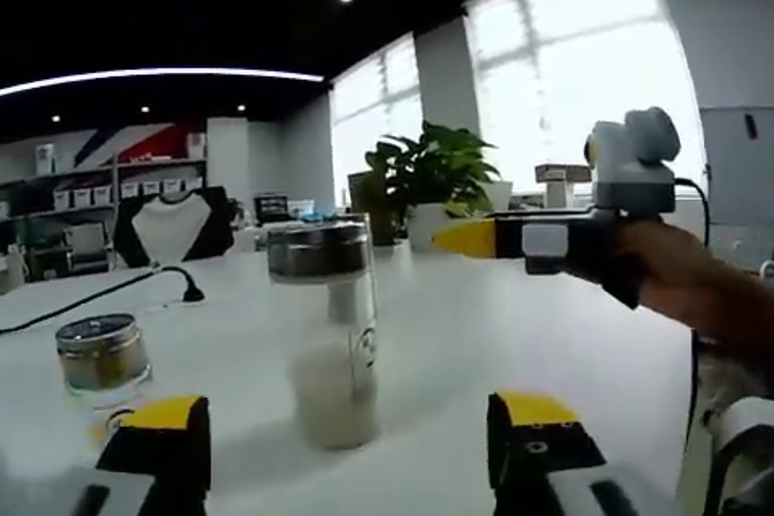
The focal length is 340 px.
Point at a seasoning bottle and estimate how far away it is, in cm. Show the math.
Location: (320, 268)
Edges: (284, 342), (375, 330)
Span in pixels = √((375 − 284)² + (342 − 330)²) = 92 px
Real span ≈ 4.7 cm
Distance from the camera = focal length × real span ÷ span in pixels = 340 × 4.7 ÷ 92 = 17.4 cm
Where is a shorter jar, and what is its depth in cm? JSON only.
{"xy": [107, 374], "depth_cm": 10.7}
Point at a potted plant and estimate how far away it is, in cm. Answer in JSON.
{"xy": [432, 177], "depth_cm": 90.2}
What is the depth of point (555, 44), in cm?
176.8
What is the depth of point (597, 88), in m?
1.603
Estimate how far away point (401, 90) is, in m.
3.157
